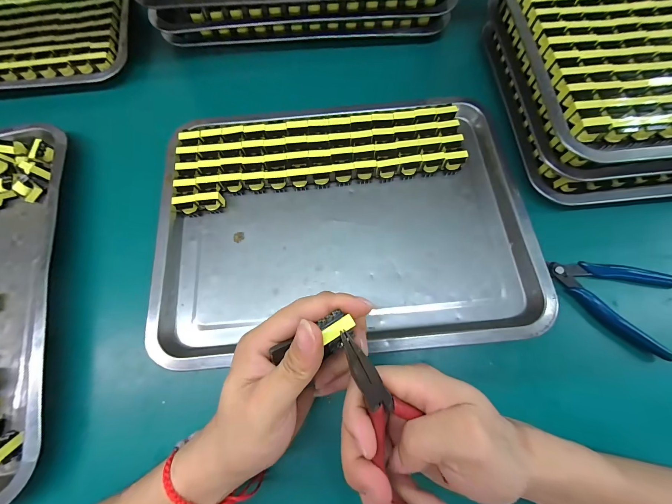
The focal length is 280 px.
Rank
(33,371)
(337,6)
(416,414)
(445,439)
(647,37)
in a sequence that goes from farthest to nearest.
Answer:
1. (337,6)
2. (647,37)
3. (33,371)
4. (416,414)
5. (445,439)

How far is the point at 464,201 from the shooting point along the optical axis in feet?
1.017

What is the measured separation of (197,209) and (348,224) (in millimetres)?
167

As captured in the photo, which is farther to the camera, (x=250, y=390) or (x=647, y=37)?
(x=647, y=37)

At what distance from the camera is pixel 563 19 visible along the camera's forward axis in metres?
0.295

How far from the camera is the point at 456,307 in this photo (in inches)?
10.77

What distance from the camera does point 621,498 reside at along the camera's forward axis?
16.7 cm

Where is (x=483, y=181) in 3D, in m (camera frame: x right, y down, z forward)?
(0.165, -0.080, 0.318)

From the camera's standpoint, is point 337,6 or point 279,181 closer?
point 279,181

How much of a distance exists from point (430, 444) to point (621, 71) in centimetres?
37.1

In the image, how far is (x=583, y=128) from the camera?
0.249 m

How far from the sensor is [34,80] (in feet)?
1.228

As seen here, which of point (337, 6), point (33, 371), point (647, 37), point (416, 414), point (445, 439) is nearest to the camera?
point (445, 439)

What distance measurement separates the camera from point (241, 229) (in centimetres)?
31.4

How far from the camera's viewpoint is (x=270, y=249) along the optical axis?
306mm

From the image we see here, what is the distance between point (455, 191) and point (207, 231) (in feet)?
0.912

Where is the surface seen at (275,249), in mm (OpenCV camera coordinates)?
(-65, -3, 305)

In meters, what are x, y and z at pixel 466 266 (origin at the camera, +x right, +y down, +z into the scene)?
(0.134, 0.015, 0.290)

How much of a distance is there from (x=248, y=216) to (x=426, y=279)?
0.205 m

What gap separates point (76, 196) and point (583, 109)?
521 mm

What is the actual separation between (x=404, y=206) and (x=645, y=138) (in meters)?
0.219

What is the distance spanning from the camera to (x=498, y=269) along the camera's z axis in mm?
287

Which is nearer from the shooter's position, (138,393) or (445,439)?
(445,439)
